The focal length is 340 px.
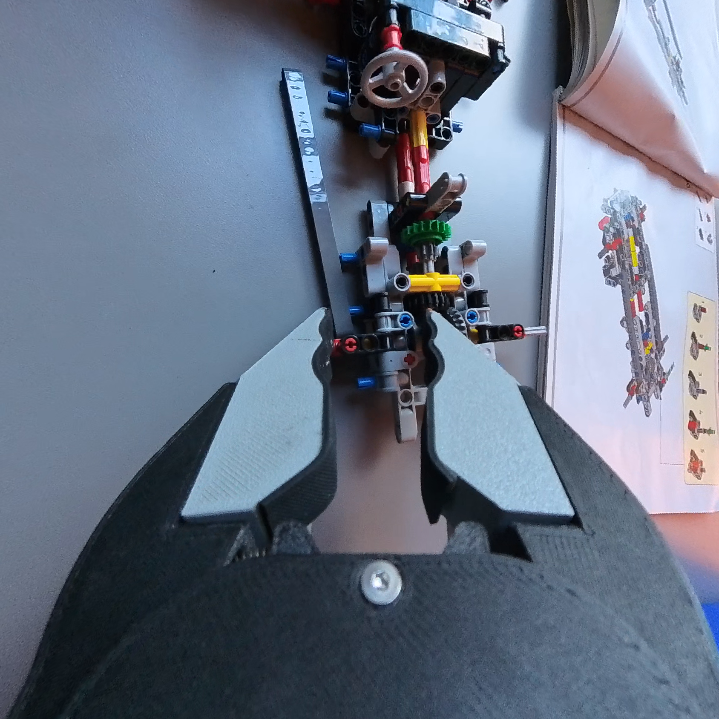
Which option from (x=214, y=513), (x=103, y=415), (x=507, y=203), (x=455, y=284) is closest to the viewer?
(x=214, y=513)

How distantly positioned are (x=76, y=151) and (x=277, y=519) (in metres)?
0.14

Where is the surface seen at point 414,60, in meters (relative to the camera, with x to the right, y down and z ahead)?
(0.020, -0.109, 0.120)

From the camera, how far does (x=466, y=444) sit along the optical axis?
0.08 metres

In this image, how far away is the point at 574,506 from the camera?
63 millimetres

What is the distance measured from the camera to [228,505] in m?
0.07

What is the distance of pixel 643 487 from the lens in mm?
224

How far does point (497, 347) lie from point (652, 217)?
17.8cm

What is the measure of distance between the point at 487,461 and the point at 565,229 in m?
0.20

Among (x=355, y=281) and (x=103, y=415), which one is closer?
(x=103, y=415)

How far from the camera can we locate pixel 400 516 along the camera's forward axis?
0.16 meters

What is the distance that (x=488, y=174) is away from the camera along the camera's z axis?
19.0 centimetres

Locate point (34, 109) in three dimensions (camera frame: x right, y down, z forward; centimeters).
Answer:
(-11.0, -8.5, 12.1)

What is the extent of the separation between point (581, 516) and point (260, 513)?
5.9 cm

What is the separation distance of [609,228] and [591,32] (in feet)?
0.38

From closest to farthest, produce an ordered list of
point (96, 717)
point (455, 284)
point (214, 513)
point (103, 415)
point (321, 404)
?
point (96, 717) < point (214, 513) < point (321, 404) < point (103, 415) < point (455, 284)

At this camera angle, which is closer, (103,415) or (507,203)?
(103,415)

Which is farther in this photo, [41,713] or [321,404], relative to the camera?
[321,404]

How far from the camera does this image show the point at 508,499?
65 mm

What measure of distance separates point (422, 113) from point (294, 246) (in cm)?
8.3

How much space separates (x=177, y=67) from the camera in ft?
0.45

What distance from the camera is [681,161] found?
9.30 inches

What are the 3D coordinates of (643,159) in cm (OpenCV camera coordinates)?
(21.3, -14.9, 23.8)
